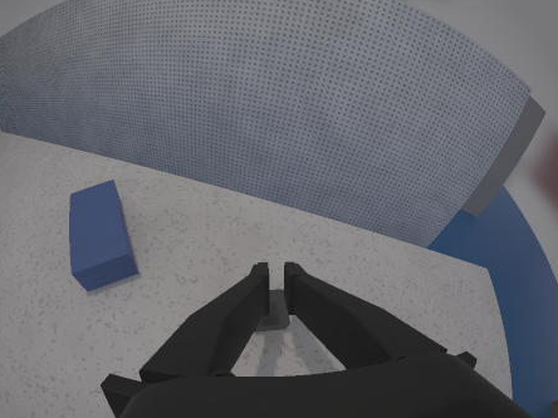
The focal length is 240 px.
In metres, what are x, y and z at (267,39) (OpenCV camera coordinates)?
(-0.015, -0.261, 0.302)

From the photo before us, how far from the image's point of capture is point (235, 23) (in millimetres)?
289

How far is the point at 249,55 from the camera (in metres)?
0.324

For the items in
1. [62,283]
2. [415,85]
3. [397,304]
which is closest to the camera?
[62,283]

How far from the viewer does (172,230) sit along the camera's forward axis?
23.1cm

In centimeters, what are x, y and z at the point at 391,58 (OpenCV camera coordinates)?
(17.1, -22.7, 28.2)

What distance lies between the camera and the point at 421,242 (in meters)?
0.507

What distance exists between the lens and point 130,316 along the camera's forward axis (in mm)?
157

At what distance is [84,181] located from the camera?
25.1 centimetres

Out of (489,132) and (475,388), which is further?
(489,132)

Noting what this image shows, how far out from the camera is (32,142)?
0.951 feet

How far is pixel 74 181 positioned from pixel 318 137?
39.6 cm

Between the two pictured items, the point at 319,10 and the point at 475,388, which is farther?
the point at 319,10

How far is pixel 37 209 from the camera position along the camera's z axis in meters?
0.198

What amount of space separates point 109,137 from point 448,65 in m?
0.727

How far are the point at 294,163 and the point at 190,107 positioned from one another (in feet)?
0.748

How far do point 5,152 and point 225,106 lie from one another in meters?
0.511

